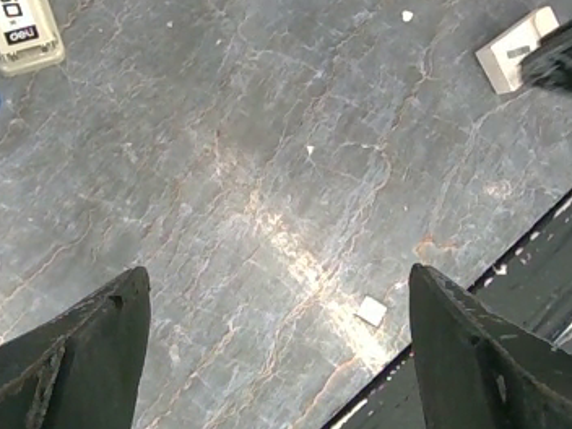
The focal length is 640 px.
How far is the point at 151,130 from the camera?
315mm

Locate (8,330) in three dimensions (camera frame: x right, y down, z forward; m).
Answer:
(-0.128, 0.054, 0.295)

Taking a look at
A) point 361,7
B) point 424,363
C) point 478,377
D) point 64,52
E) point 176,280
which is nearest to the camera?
point 478,377

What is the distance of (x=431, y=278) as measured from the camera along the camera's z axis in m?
0.14

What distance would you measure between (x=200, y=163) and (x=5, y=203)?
0.09 m

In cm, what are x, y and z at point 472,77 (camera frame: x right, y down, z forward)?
(11.1, -8.2, 37.8)

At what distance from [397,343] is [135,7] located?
0.752ft

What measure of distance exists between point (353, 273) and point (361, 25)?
5.45 inches

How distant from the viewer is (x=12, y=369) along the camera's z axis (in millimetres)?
87

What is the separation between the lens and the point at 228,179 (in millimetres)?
329

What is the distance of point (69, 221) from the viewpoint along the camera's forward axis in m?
0.30

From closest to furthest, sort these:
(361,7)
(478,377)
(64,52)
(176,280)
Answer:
(478,377)
(64,52)
(176,280)
(361,7)

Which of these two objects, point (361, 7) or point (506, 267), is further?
point (506, 267)

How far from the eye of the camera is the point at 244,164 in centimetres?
33.2

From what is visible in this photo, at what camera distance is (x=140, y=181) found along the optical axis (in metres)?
0.31

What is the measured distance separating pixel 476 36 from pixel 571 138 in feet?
0.30

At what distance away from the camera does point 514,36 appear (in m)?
0.38

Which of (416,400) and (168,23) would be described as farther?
(416,400)

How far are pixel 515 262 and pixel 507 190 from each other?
0.144 ft

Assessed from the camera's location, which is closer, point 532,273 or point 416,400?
point 416,400

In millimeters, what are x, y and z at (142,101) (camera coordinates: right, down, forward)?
(-71, -56, 313)

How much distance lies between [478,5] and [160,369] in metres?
0.28

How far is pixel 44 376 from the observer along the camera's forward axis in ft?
0.28
